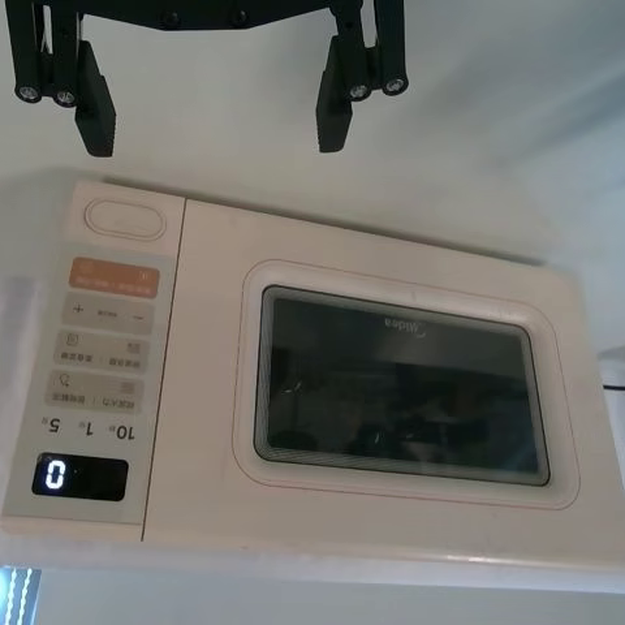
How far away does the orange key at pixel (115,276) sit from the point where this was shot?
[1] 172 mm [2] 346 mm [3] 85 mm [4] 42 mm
2
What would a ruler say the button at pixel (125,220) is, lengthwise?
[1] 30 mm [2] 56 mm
2
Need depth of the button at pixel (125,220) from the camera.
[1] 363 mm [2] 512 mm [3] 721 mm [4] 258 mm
1
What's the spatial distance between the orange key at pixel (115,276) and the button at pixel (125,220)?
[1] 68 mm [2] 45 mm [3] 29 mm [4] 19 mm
2
